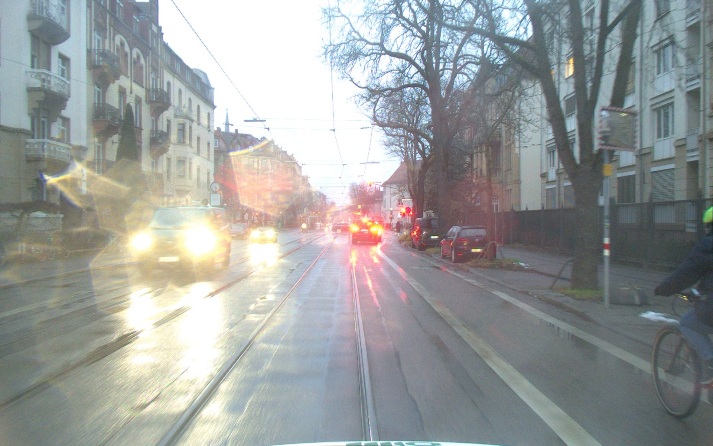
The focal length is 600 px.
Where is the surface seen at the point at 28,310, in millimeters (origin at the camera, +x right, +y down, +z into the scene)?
(-5976, 1557, 10747)

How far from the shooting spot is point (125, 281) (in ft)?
52.8

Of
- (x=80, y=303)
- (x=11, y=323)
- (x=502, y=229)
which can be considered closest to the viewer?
(x=11, y=323)

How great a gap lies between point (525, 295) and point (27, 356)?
971 cm

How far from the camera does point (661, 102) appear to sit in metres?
29.0

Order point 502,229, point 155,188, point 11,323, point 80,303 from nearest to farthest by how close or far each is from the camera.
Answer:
point 11,323
point 80,303
point 502,229
point 155,188

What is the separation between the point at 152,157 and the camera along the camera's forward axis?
51.4 metres

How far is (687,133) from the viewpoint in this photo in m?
26.6

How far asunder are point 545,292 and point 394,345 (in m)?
6.37

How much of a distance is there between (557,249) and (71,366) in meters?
22.9

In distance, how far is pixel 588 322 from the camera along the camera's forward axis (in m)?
10.0

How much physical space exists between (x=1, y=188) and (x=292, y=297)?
24011 millimetres

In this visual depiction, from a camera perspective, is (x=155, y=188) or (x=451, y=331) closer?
(x=451, y=331)

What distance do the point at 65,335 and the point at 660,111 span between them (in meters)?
29.4

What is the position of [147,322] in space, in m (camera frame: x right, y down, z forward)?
(-3.27, 1.49, 9.14)

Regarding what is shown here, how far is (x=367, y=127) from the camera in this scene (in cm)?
2831

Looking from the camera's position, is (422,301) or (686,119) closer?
(422,301)

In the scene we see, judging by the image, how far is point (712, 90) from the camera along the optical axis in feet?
81.6

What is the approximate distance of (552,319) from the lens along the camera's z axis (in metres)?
9.87

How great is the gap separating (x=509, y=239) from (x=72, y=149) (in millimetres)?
25280

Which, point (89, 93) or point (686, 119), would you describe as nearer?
point (686, 119)

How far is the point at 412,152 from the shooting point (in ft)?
172

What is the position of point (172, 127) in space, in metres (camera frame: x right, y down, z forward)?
(-18.18, -8.41, 57.58)
